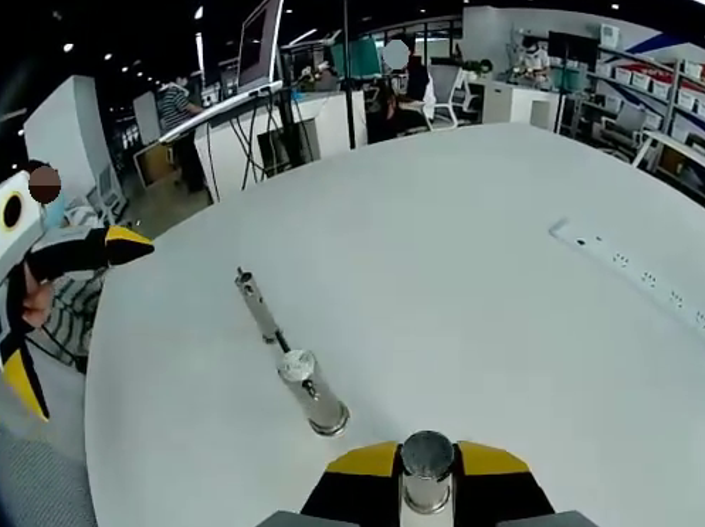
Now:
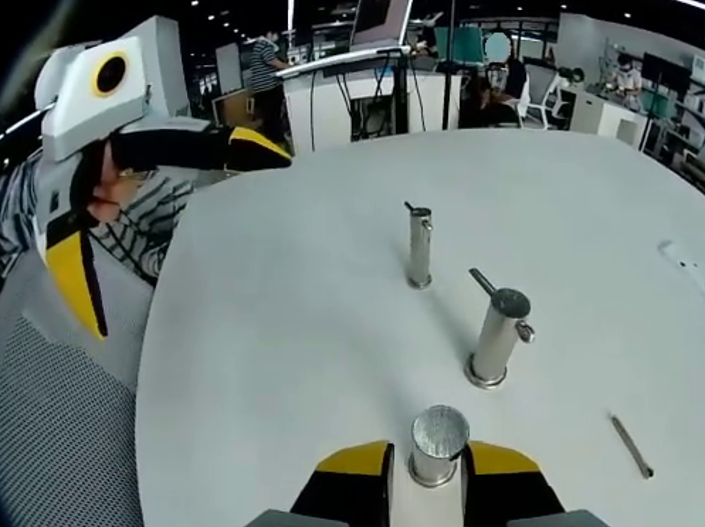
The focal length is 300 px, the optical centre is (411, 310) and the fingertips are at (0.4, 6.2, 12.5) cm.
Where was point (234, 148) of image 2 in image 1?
[110, 247]
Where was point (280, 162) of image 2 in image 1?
[147, 250]
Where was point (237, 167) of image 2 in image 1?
[118, 262]
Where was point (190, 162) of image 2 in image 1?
[84, 265]
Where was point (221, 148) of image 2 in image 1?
[102, 249]
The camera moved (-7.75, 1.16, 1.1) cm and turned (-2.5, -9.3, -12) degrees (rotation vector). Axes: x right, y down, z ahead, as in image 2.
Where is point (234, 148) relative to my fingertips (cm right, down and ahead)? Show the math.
In image 1: (110, 247)
Lens distortion: too large to triangulate
Depth ~ 14.4 cm
Right of the camera ~ -11.1 cm
Down from the camera ~ -10.3 cm
Offset = (right, down, depth) - fingertips = (-11.1, -10.3, 14.4) - (0.4, 6.2, 12.5) = (-11.5, -16.5, 1.9) cm
Between the fingers? no
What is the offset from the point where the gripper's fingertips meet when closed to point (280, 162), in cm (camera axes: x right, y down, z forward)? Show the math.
In image 1: (147, 250)
Lens distortion: too large to triangulate
Depth ~ 16.5 cm
Right of the camera ~ -8.6 cm
Down from the camera ~ -9.7 cm
Offset = (right, down, depth) - fingertips = (-8.6, -9.7, 16.5) - (0.4, 6.2, 12.5) = (-9.0, -15.9, 4.0) cm
Between the fingers? no
